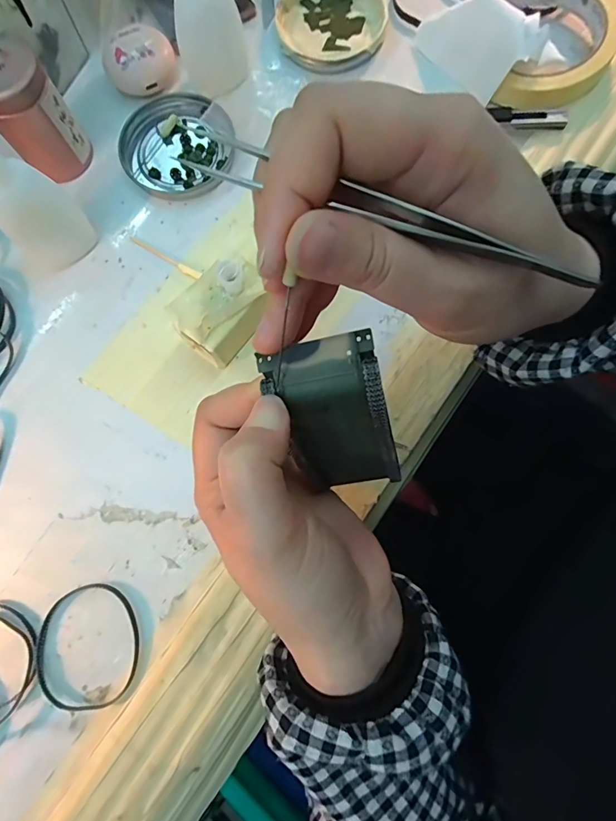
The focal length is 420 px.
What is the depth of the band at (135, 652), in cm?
23.7
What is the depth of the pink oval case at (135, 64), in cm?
30.1
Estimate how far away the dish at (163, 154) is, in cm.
29.7
